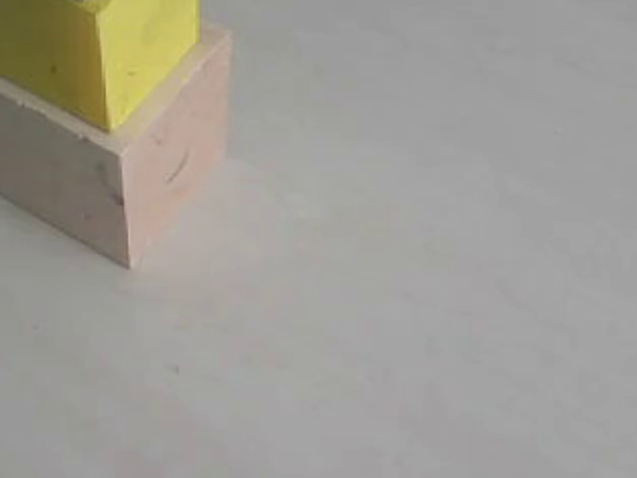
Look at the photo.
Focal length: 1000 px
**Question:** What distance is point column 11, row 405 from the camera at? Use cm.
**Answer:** Around 39.4 centimeters.

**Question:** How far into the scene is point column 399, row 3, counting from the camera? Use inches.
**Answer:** Around 21.6 inches.

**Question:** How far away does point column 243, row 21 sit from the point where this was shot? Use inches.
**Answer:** Around 20.9 inches.

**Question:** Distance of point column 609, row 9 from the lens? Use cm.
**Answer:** Around 55.8 centimeters.

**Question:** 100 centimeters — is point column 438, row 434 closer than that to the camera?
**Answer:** Yes.

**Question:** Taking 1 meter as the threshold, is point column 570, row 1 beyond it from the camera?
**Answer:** No.

